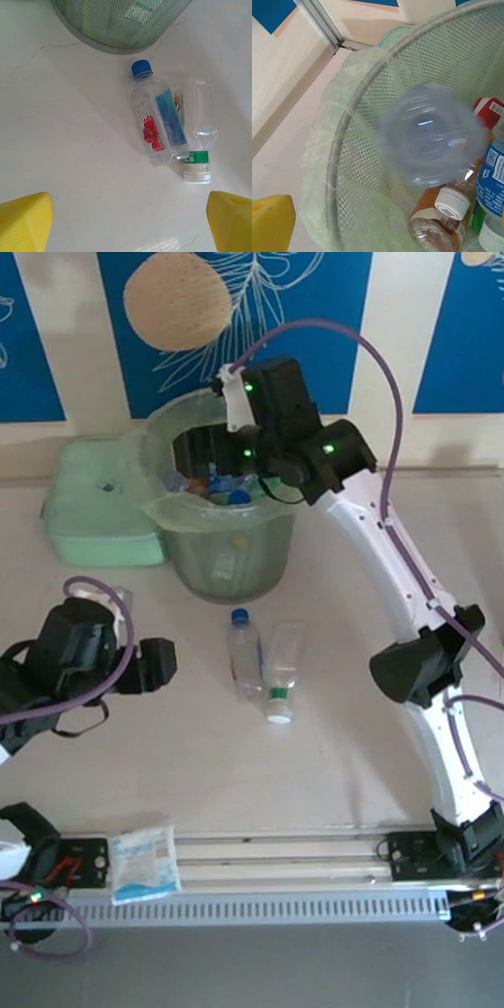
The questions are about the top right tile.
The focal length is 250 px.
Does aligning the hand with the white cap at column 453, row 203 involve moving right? yes
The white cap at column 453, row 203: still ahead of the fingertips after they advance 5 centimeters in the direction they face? yes
